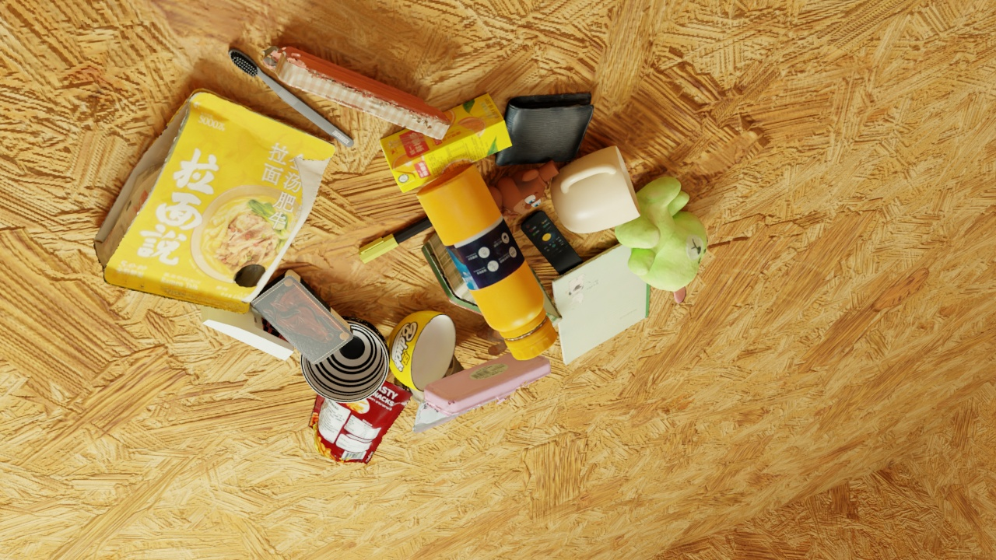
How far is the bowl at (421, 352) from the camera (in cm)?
104.1
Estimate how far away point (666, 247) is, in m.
0.987
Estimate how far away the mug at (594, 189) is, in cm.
90.3
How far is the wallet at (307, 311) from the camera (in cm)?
92.0
